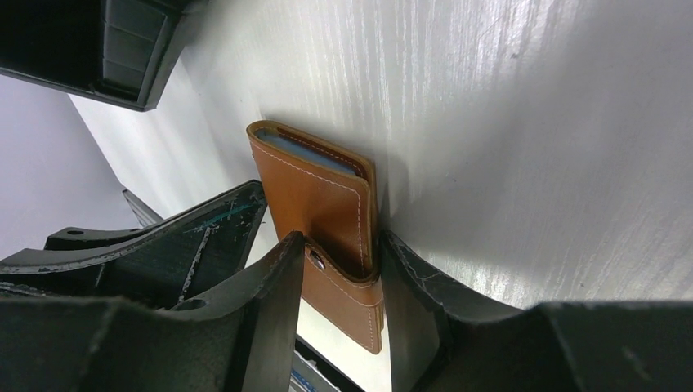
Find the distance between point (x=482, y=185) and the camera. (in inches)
4.1
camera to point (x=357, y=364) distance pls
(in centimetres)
25.8
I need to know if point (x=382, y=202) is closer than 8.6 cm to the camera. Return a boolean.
false
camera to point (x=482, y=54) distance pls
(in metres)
0.086
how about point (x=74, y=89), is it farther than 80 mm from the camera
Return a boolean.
true
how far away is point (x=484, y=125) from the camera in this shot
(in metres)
0.095
